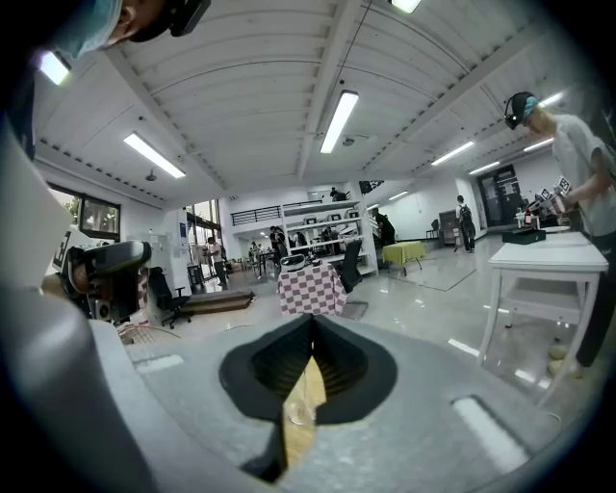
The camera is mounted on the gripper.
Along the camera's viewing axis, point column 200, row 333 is 1822mm out.
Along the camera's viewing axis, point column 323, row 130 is 2243mm out.
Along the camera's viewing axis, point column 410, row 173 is 4126mm out.
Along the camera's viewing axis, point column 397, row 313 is 1615mm out.
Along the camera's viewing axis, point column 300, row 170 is 3252mm out.
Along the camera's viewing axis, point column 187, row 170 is 2317mm out.
